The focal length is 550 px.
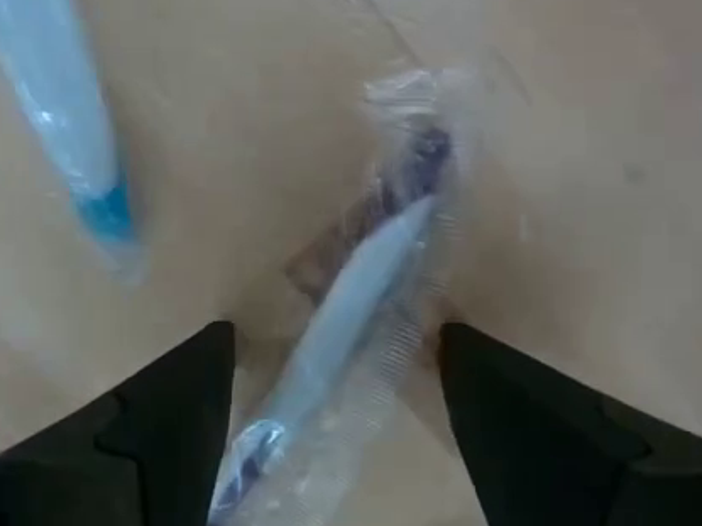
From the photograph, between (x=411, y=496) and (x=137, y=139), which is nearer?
(x=137, y=139)

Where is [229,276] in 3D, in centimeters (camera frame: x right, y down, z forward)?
(-2.3, 0.2, 9.9)

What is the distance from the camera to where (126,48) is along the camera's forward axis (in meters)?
0.086

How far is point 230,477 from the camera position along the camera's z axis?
0.112 meters

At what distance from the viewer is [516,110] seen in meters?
0.095

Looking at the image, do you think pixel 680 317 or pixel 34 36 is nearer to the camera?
pixel 34 36

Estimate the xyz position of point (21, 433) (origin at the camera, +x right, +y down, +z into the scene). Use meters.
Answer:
(-0.067, 0.035, 0.105)

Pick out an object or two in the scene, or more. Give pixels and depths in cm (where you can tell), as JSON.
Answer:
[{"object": "blue-tipped wrapped toothbrush", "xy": [49, 88], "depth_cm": 8.6}, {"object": "clear wrapper", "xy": [347, 310]}]

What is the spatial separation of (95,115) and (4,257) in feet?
0.106

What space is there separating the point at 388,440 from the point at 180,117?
0.241 feet

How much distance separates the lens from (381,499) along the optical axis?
0.116 m

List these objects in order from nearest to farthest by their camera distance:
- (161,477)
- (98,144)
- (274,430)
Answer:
(161,477)
(98,144)
(274,430)

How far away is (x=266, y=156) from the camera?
0.308 feet

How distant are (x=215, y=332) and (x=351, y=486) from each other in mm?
45

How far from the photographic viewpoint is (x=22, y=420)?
0.342 ft

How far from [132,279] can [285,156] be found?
36 millimetres

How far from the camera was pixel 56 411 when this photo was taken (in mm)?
104

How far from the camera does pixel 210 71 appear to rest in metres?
0.089
